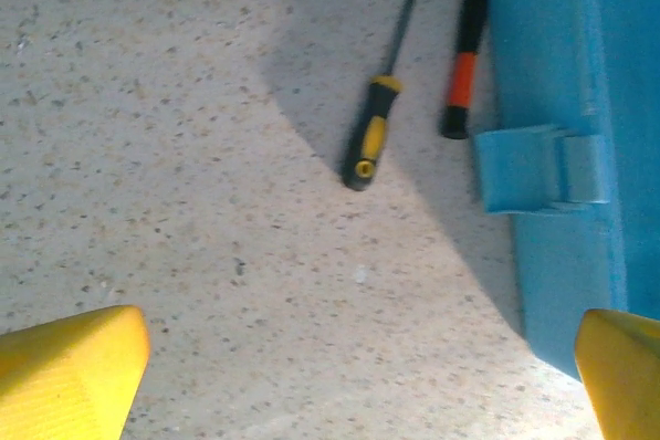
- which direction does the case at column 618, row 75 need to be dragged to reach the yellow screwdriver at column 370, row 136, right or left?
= left
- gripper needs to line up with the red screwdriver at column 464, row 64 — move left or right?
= right
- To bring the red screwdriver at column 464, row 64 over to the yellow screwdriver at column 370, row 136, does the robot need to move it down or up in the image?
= down
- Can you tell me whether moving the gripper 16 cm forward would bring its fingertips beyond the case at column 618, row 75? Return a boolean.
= False
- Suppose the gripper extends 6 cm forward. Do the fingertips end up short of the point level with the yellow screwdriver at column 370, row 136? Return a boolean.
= True
